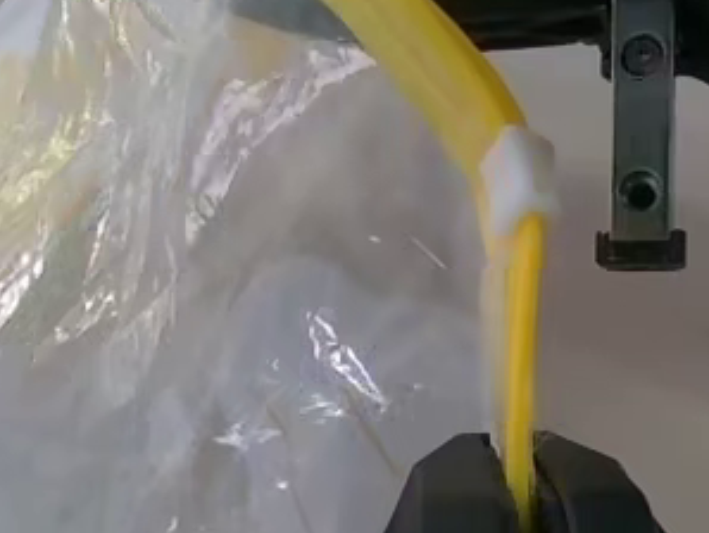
Query: Find a yellow seal strip. Give the pixel, then the depth in inches.
Result: column 438, row 77, 4.2 inches
Query: How far away does the spot at column 510, row 179 sit from the point where this was shot (inches)?
Result: 3.7 inches
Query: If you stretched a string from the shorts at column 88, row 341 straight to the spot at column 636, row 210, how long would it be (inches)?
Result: not found
Query: If I'm looking through this camera, how far away is the spot at column 645, row 162 (inches)?
Result: 5.0 inches
